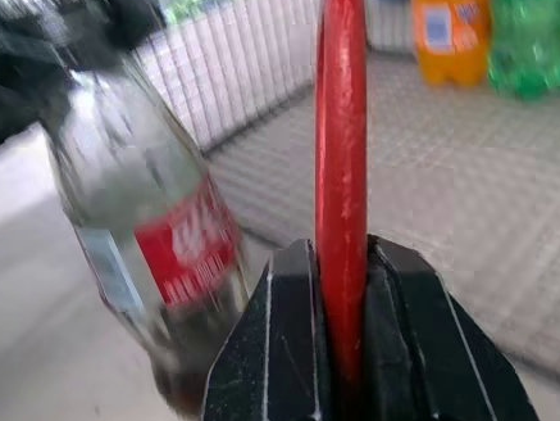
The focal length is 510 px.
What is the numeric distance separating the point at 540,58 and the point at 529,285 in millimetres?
177

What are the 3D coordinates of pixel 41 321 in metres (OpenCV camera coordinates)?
(-0.138, 0.064, 0.292)

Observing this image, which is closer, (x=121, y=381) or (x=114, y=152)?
(x=114, y=152)

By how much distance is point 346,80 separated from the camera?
6.9 cm

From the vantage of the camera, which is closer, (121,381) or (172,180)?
(172,180)

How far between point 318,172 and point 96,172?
108 mm

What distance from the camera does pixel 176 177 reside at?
0.547ft

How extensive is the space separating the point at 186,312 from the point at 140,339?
2.4cm

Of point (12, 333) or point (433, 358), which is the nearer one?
point (433, 358)

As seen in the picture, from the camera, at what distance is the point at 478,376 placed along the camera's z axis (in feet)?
0.200

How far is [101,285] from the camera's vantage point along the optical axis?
0.180 m

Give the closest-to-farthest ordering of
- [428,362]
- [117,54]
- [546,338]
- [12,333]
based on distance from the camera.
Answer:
1. [428,362]
2. [117,54]
3. [546,338]
4. [12,333]

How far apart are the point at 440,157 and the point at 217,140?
164mm

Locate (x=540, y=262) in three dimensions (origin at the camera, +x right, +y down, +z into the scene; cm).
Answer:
(12.4, 2.5, 23.8)

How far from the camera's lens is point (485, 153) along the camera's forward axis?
0.314 meters

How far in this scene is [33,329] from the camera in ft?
0.945

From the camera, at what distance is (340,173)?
67 mm

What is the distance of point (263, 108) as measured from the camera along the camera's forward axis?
0.404m

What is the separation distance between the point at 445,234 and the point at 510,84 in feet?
0.495

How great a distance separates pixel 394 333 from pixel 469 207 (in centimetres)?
23.5

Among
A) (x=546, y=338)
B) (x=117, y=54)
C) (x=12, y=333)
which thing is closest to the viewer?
(x=117, y=54)

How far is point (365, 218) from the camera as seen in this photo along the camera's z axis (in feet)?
0.225

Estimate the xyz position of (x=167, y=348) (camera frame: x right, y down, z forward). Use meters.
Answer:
(-0.043, 0.052, 0.192)
